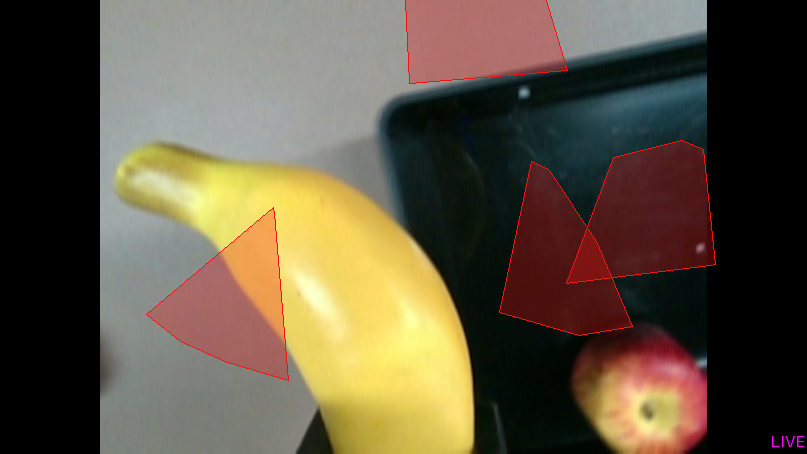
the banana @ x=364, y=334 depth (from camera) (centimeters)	12.8
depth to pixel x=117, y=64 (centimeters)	36.5
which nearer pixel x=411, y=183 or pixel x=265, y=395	pixel x=411, y=183
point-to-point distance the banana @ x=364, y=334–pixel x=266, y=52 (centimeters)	26.7
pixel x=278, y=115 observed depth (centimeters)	35.8
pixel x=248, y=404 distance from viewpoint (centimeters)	39.7
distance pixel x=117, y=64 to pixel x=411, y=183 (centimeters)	20.0
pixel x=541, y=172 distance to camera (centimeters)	34.2
